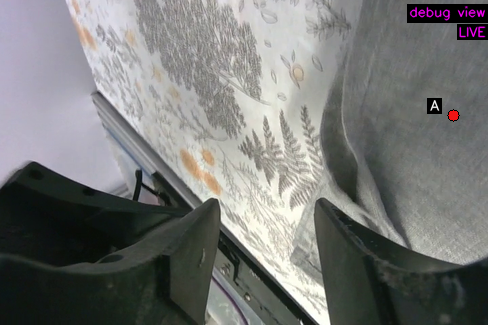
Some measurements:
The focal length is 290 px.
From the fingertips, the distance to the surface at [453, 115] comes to 8.9 cm.
